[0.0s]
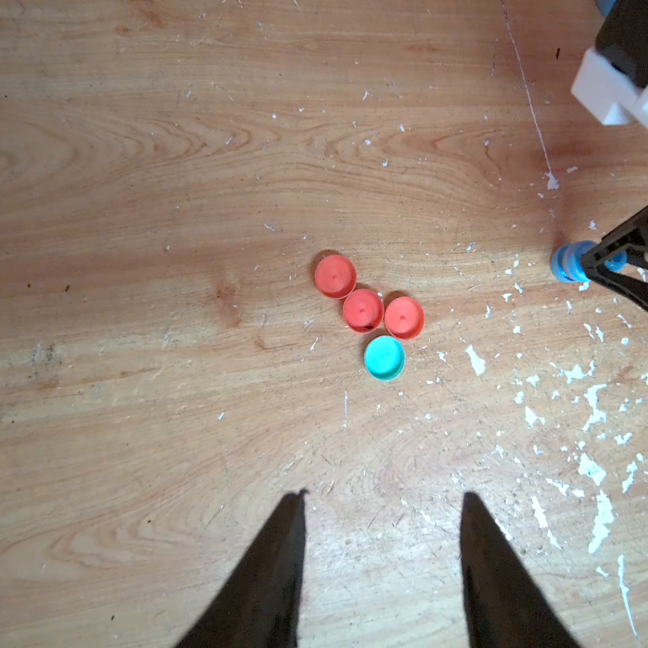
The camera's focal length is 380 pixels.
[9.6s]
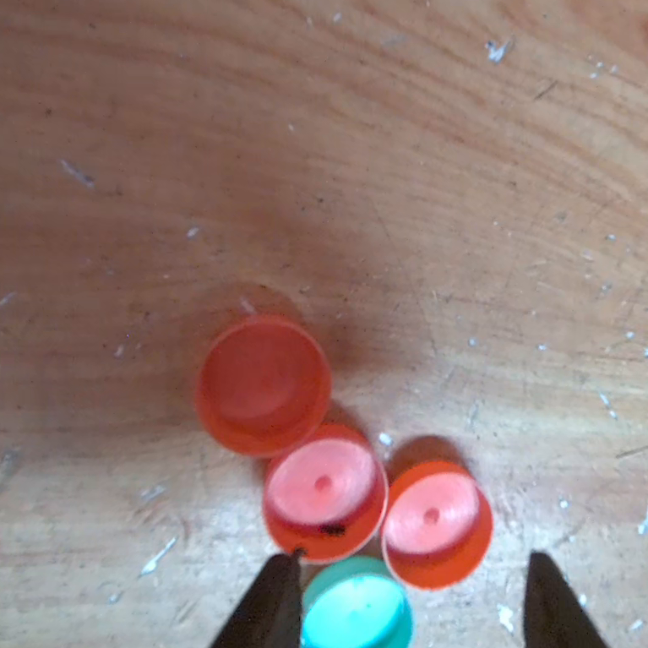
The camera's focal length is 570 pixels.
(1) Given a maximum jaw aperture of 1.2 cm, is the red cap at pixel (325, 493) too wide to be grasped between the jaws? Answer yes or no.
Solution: yes
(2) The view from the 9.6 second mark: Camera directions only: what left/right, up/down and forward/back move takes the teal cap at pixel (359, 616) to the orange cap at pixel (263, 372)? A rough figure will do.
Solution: left: 2 cm, up: 5 cm, back: 1 cm
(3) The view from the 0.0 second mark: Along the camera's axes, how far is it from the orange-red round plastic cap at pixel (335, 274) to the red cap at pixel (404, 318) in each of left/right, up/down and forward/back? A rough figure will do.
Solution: right: 4 cm, down: 3 cm, forward: 0 cm
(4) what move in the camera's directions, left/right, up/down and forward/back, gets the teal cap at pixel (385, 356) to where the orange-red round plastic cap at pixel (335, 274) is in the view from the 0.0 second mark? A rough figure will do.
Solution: left: 3 cm, up: 5 cm, forward: 0 cm
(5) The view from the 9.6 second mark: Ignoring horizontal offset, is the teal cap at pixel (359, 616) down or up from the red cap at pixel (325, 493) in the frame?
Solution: down
